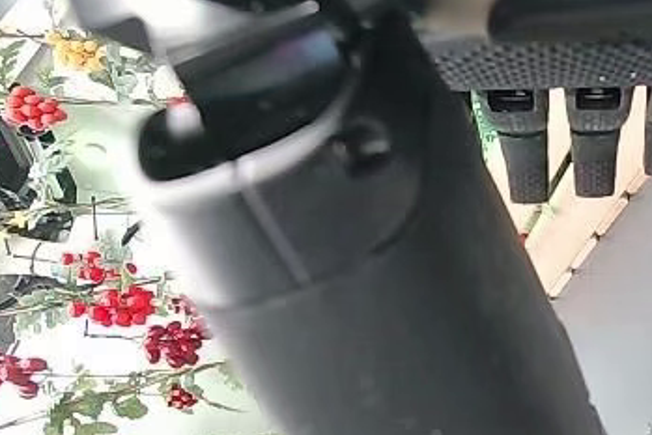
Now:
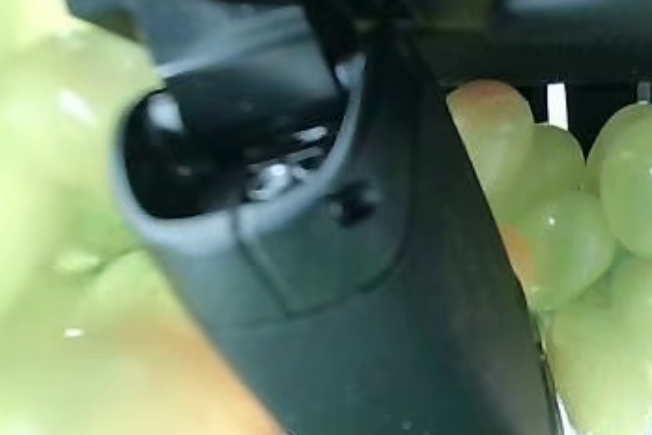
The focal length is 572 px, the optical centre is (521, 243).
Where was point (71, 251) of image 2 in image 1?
out of view
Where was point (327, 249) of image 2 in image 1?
moved
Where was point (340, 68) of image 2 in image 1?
moved
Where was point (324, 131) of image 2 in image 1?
moved
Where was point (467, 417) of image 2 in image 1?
on the gripper
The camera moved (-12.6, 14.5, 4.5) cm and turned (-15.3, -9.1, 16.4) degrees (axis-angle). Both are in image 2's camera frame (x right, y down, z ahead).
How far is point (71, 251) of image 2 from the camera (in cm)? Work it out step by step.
Match in image 1: out of view, so can't triangulate
Depth ≈ 7.5 cm
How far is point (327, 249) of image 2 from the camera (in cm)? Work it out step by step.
Match in image 1: it moved, so can't triangulate
Depth ≈ 5.4 cm
